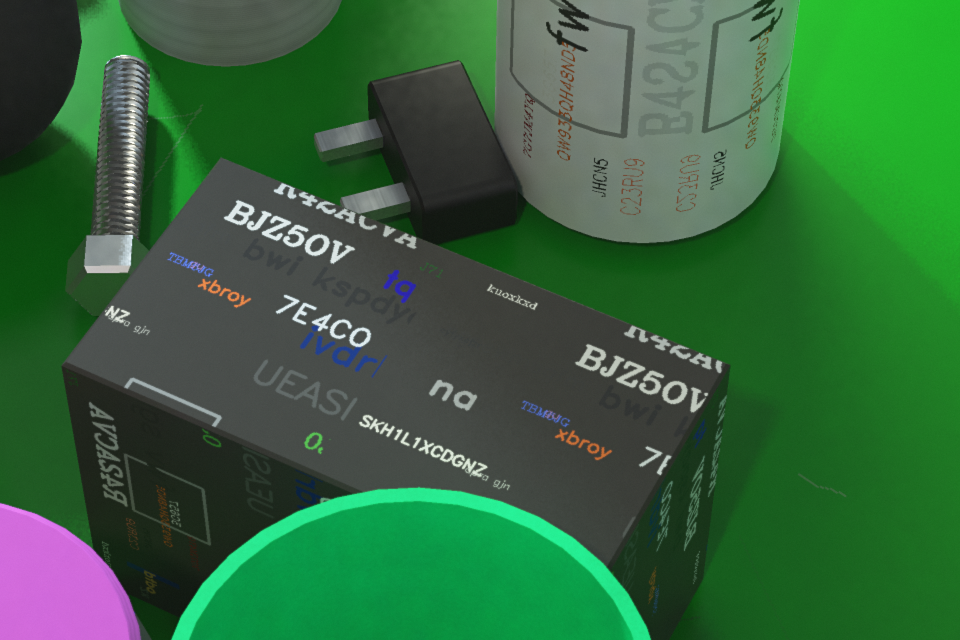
**Do you think the charger @ (430,155) or the box @ (373,390) is closer to the camera?**
The box sits closer.

**In this photo, does the surface at (687,300) lie less than 0.4 m from the point the shot was taken from? True or false?**
false

**I need to know which is nearer the camera, the surface at (196,487) or the bolt @ (114,189).**
That's the surface at (196,487).

